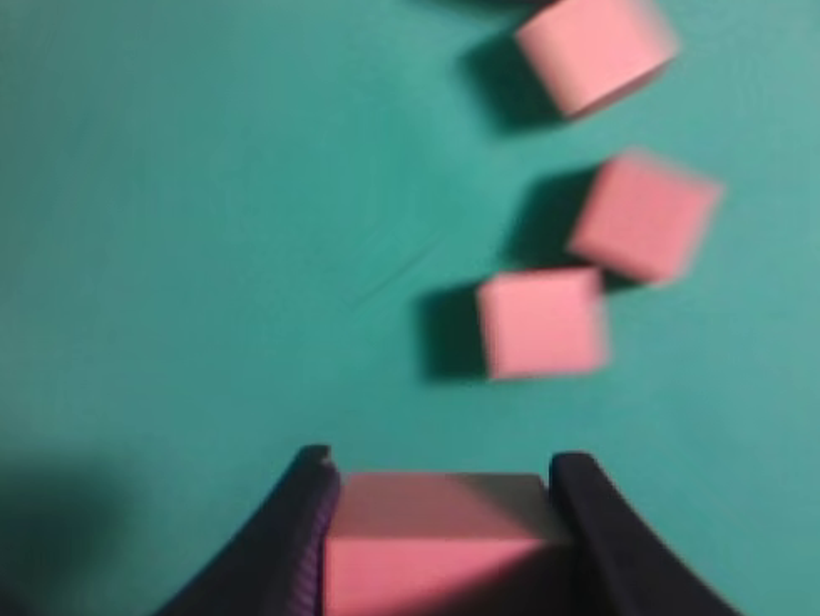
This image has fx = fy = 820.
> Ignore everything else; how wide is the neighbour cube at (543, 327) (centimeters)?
3.4 cm
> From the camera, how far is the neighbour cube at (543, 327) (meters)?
0.234 m
